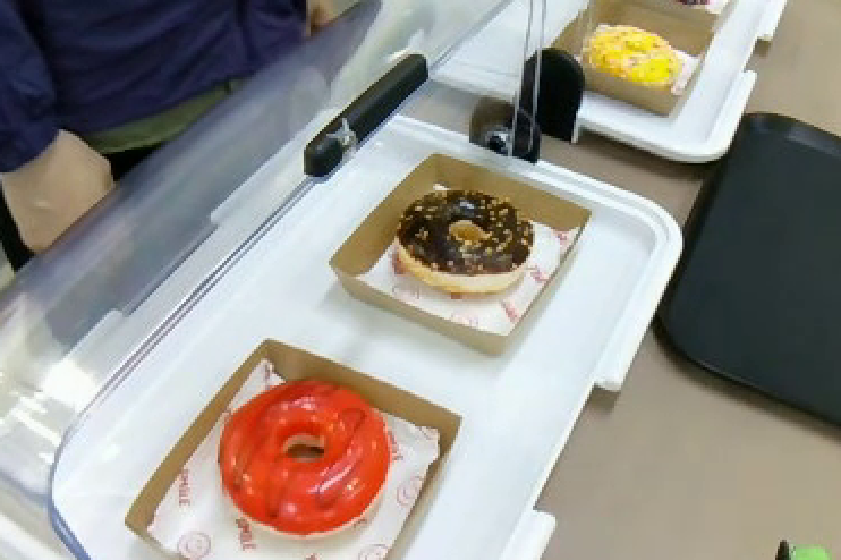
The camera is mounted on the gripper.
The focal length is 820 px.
Measure the width of the red-glazed donut at 289,493 from the image. Report lengths in cm.
9.1

Order the red-glazed donut at 289,493 and the black tray at 833,282 by distance to the camera: which is closest?
red-glazed donut

